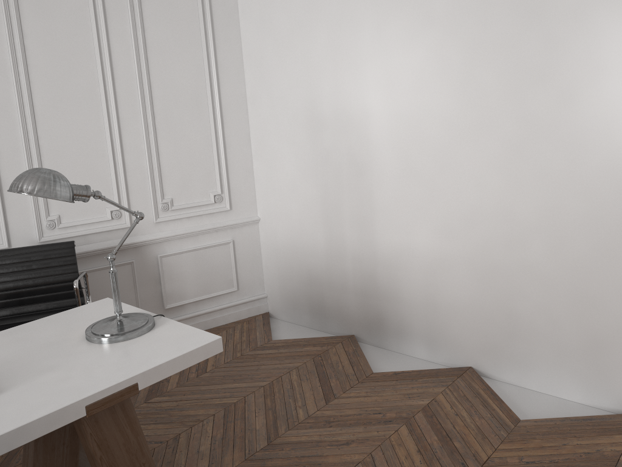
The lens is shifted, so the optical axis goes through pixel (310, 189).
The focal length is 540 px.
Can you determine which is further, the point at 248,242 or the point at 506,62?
the point at 248,242

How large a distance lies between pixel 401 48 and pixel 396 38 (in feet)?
0.22

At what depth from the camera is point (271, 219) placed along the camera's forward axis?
4216 millimetres

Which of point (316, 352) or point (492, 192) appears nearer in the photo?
point (492, 192)

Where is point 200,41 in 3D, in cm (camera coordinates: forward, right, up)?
(396, -82, 110)

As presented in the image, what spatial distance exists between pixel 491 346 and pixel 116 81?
9.66 feet

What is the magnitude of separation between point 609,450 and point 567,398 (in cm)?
50

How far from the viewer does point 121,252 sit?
3770 millimetres

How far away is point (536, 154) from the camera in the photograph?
2766 mm

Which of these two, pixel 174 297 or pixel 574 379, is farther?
pixel 174 297

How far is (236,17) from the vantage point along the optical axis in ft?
13.5

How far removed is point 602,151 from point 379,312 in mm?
1735

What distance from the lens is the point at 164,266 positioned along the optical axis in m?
3.93

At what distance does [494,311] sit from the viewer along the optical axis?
3057mm

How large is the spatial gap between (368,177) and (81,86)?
1993 millimetres

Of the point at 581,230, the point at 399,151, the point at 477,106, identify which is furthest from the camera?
the point at 399,151

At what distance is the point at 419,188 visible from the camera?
10.7ft

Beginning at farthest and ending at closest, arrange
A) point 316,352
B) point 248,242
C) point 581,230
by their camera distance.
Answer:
point 248,242 > point 316,352 > point 581,230

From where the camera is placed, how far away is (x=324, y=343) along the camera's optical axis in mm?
3714

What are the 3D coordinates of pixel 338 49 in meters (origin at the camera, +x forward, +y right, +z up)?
(3.52, 0.18, 0.92)

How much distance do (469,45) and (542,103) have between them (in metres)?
0.51

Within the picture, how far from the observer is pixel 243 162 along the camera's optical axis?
13.8 feet

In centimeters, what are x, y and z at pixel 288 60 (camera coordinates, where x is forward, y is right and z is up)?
(383, -16, 92)
